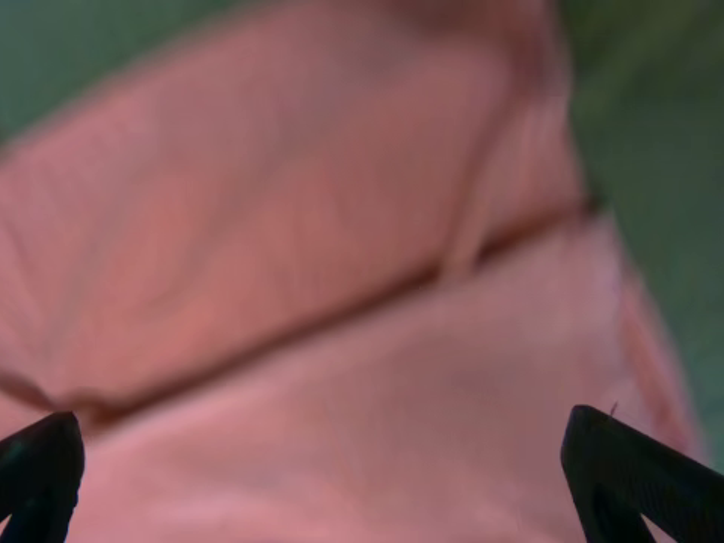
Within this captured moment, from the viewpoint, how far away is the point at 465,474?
0.271 m

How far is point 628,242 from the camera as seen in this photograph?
0.243m

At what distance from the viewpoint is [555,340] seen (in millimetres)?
255

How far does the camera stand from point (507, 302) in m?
0.255

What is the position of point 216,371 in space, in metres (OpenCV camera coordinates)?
(-0.087, 0.060, 0.286)

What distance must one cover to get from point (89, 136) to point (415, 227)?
0.656 feet

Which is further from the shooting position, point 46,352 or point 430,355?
point 46,352

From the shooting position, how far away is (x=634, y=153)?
0.238 m

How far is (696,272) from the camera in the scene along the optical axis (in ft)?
0.791

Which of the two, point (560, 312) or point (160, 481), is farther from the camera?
point (160, 481)

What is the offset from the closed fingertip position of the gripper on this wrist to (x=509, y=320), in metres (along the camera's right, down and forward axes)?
(0.083, -0.010, 0.162)

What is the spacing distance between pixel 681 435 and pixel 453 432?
108 mm

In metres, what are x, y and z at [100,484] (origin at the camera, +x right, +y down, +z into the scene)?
(-0.174, 0.142, 0.310)

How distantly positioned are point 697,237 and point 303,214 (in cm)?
18.9

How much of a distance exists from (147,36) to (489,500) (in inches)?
12.57

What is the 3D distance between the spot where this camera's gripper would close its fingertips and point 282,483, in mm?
218

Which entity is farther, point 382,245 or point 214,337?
point 214,337

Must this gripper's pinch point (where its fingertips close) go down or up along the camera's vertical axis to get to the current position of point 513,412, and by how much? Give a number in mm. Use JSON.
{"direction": "down", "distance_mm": 39}

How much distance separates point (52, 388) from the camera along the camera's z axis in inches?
12.01

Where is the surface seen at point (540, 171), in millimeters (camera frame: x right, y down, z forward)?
(86, -49, 245)

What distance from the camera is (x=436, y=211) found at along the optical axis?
25.5 centimetres

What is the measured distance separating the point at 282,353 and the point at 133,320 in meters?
0.097

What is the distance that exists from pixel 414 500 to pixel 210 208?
0.658 ft

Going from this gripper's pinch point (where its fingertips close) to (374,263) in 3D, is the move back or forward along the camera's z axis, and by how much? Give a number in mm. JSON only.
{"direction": "forward", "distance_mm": 168}

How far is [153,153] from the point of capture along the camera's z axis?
27.4 centimetres
